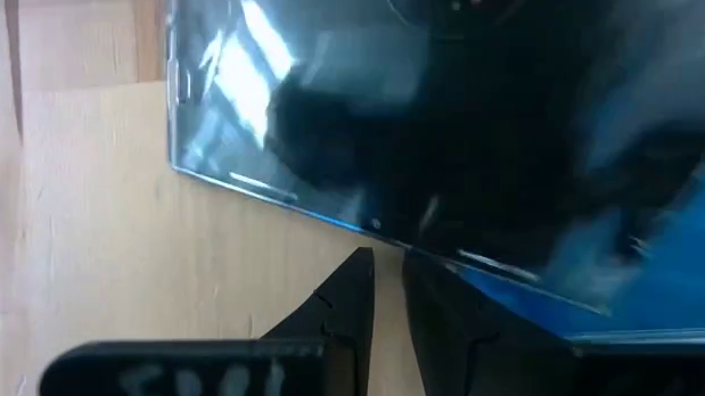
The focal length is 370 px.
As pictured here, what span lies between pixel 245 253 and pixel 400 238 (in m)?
0.048

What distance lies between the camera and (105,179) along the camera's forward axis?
11.5 centimetres

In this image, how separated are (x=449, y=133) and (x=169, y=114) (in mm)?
89

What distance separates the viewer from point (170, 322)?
0.111 meters

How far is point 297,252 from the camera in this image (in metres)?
0.115

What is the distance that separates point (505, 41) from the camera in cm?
11.4

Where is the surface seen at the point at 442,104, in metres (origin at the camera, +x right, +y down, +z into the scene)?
(0.028, -0.029, 0.115)

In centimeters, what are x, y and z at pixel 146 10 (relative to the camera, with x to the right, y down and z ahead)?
(-6.7, -6.1, 12.1)

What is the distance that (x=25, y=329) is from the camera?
0.352 ft

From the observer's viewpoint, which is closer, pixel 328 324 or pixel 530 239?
pixel 328 324

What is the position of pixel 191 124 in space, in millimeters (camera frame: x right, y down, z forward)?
(-51, -23, 118)

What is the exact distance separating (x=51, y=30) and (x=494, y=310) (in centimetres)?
15.5

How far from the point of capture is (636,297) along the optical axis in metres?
0.114

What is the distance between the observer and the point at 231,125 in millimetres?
117

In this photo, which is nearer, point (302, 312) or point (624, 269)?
point (302, 312)

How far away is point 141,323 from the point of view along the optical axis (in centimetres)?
11.0

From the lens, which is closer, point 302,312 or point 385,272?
point 302,312

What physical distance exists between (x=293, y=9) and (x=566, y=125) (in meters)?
0.093

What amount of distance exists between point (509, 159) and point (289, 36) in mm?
79

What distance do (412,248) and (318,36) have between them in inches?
2.88

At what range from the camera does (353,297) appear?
0.074m
